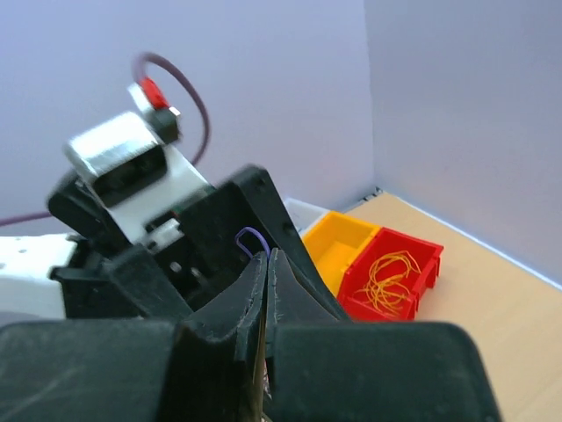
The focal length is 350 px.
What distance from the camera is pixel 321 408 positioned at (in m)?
0.029

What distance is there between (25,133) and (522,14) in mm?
731

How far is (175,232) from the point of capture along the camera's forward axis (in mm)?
206

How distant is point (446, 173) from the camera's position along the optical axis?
712mm

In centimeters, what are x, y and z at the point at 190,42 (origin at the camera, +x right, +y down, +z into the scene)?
(-15.3, -28.3, 57.1)

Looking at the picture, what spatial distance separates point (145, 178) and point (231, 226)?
5.8 centimetres

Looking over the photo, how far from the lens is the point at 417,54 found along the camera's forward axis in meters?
0.646

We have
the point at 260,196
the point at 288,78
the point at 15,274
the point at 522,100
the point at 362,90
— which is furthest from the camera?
the point at 362,90

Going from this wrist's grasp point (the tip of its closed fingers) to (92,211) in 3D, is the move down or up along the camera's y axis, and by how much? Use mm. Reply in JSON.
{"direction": "up", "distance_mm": 21}

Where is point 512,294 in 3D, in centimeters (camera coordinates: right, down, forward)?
(39.9, 14.0, 59.6)

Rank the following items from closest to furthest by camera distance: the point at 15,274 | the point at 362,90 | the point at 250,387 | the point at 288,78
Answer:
the point at 250,387 → the point at 15,274 → the point at 288,78 → the point at 362,90

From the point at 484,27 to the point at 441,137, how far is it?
0.211 m

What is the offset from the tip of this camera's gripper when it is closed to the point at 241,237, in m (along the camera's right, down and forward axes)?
(-0.021, -0.004, 0.074)

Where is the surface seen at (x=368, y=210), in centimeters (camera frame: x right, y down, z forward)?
(21.0, -0.7, 85.2)

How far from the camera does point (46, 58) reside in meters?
0.489

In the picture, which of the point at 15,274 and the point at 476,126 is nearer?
the point at 15,274

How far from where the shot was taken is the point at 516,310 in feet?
1.865

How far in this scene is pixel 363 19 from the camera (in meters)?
0.706

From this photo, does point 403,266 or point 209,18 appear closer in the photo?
point 209,18

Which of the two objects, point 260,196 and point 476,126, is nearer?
point 260,196

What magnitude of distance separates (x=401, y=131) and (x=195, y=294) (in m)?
0.687

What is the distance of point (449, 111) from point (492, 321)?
376mm

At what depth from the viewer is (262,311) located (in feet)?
0.286

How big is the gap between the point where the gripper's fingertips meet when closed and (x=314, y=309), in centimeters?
6.6

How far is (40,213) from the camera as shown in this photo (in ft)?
1.897

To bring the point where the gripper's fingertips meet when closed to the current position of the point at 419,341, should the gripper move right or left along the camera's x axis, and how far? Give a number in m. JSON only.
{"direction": "right", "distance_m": 0.018}

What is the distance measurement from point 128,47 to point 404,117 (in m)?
0.549
